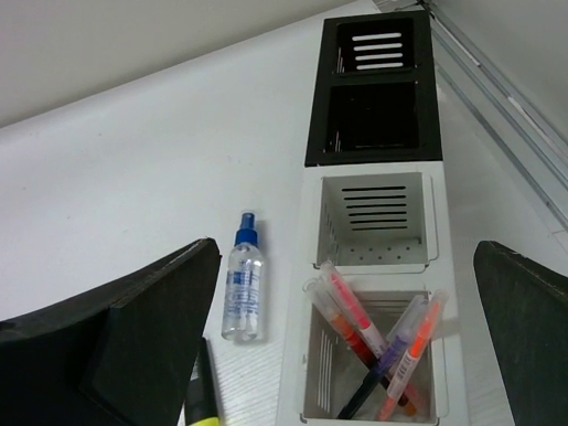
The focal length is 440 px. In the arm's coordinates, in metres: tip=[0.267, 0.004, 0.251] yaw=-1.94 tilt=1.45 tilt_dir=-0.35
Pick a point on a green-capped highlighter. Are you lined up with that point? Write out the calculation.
Green-capped highlighter: at (201, 406)
Spot straight below the gripper: (380, 358)
Gap right in the picture ~ -0.155 m
Gap up in the picture ~ -0.017 m
Picture right, in the arm's axes = (cos(yaw), sin(yaw)) = (cos(-1.94), sin(-1.94)) = (-0.361, -0.933)
Picture up, in the arm's axes = (-sin(yaw), cos(yaw)) = (0.933, -0.361)
Move = gap right * picture right + gap up * picture up = -0.155 * (-0.361, -0.933) + (-0.017) * (0.933, -0.361) = (0.040, 0.151) m
Target = tip + move = (0.267, 0.004) + (0.040, 0.151) = (0.307, 0.155) m
Distance to move = sqrt(0.040**2 + 0.151**2) = 0.156 m
Lined up (within 0.02 m)? 0.156 >= 0.02, so no
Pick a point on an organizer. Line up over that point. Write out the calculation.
Organizer: at (373, 217)
Spot straight below the gripper: (380, 358)
Gap right in the picture ~ -0.004 m
Gap up in the picture ~ 0.123 m
Picture right, in the arm's axes = (cos(yaw), sin(yaw)) = (cos(-1.94), sin(-1.94)) = (-0.361, -0.933)
Picture up, in the arm's axes = (-sin(yaw), cos(yaw)) = (0.933, -0.361)
Move = gap right * picture right + gap up * picture up = -0.004 * (-0.361, -0.933) + 0.123 * (0.933, -0.361) = (0.116, -0.041) m
Target = tip + move = (0.267, 0.004) + (0.116, -0.041) = (0.383, -0.037) m
Distance to move = sqrt(0.116**2 + (-0.041)**2) = 0.123 m
Lined up to begin with (within 0.02 m)? 0.123 >= 0.02, so no
